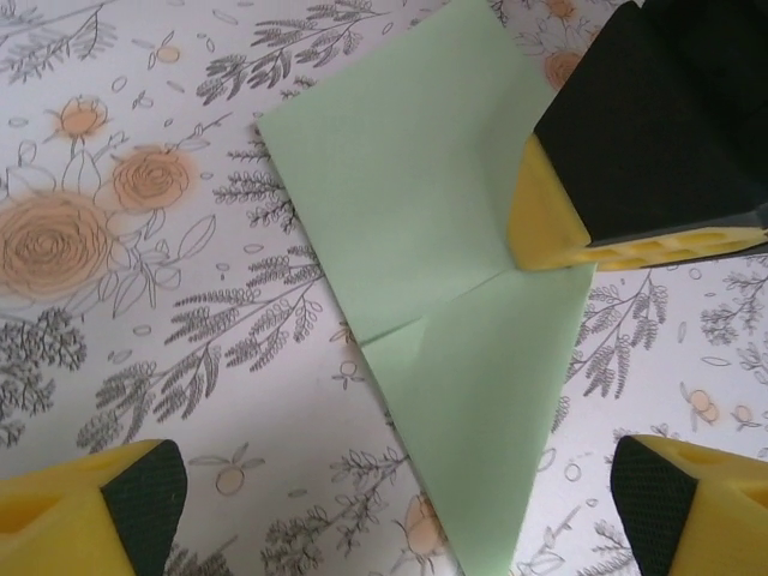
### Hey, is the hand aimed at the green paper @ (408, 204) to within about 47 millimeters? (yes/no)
Yes.

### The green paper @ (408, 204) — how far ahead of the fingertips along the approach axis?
Around 11.4 centimeters.

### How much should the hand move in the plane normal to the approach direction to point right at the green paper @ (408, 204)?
0.6 centimeters right and 2.0 centimeters up.

